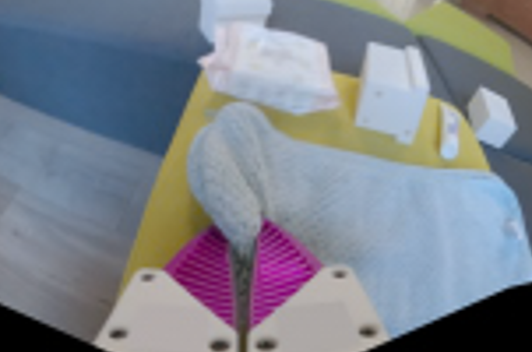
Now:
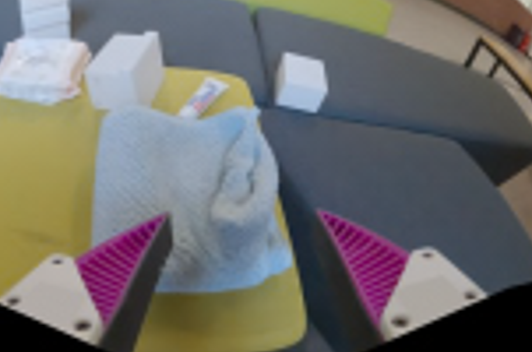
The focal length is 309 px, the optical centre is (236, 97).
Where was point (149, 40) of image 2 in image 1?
[417, 58]
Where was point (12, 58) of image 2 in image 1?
[239, 46]
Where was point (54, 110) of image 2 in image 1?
[308, 123]
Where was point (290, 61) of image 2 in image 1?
[487, 96]
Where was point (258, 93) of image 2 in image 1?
hidden
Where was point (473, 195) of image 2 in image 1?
out of view
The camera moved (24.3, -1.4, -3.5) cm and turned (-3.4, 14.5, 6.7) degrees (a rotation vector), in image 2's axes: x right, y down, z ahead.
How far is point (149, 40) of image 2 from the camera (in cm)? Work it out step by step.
Same point in image 1: (417, 58)
Lens distortion: too large to triangulate
Estimated depth ≈ 40.5 cm
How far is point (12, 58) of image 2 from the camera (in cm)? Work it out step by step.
Same point in image 1: (239, 46)
Lens distortion: too large to triangulate
Estimated depth ≈ 37.0 cm
